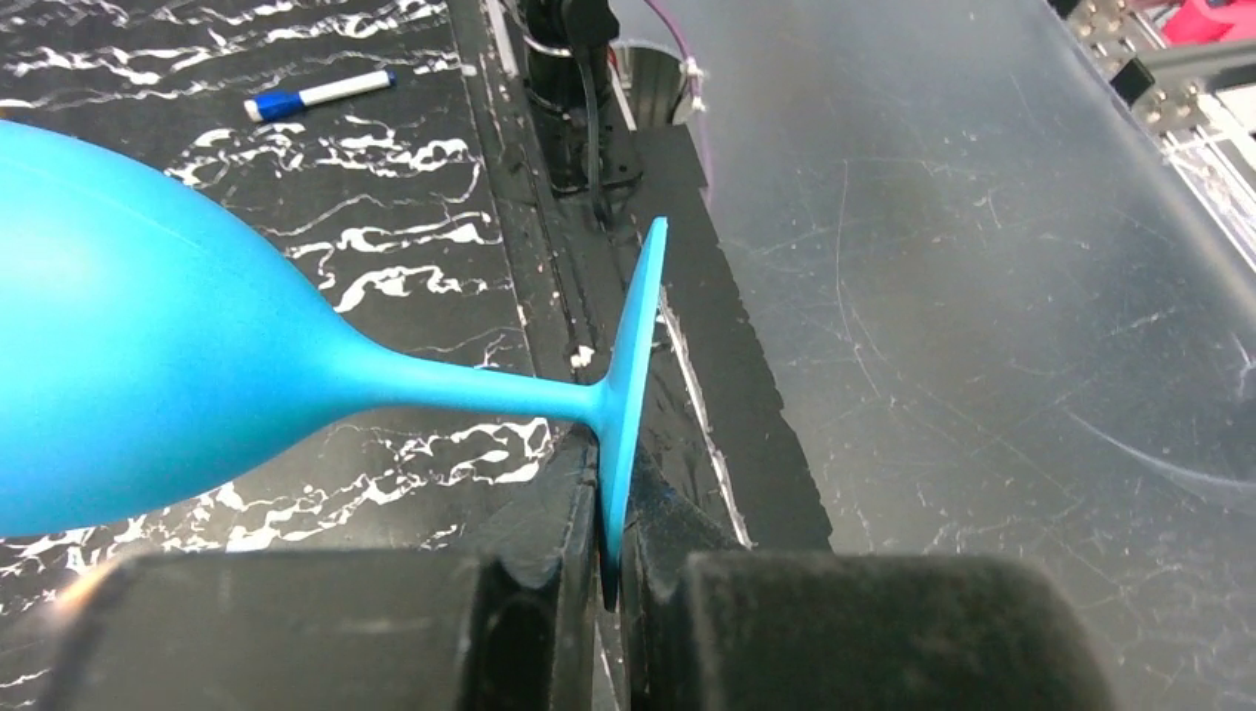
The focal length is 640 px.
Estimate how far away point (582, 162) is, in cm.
47.6
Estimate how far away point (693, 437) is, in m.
0.401
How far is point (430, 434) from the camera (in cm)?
39.2
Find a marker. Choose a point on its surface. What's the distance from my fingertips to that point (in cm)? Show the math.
Where the fingertips would meet: at (606, 438), depth ≈ 14.9 cm
Marker: at (276, 104), depth ≈ 48.0 cm
Forward = object depth - fingertip depth = 48.0 - 14.9 = 33.1 cm
Right of the fingertips ≈ -25.5 cm
Down from the fingertips ≈ -21.3 cm
Total distance = √(forward² + right² + down²) = √(33.1² + (-25.5)² + (-21.3)²) = 46.9 cm
